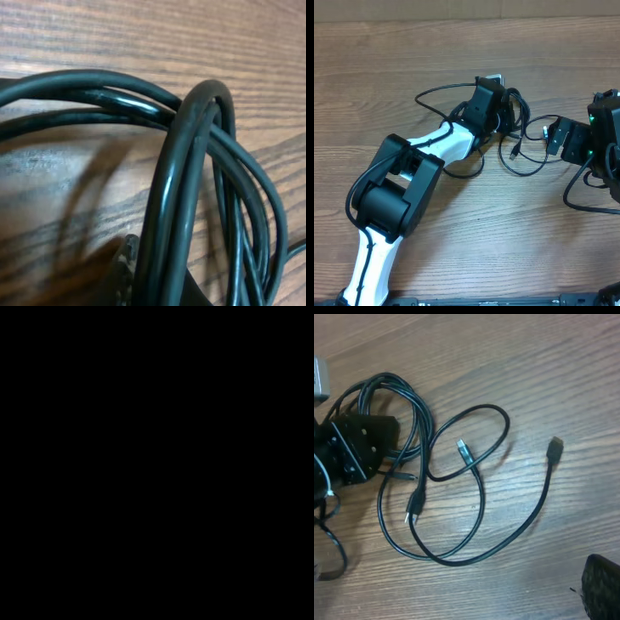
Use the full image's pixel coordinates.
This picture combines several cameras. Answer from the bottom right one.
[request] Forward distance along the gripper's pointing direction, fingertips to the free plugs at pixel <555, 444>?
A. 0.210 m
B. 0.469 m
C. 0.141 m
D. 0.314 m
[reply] A.
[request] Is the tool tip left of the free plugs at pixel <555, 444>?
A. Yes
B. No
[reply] A.
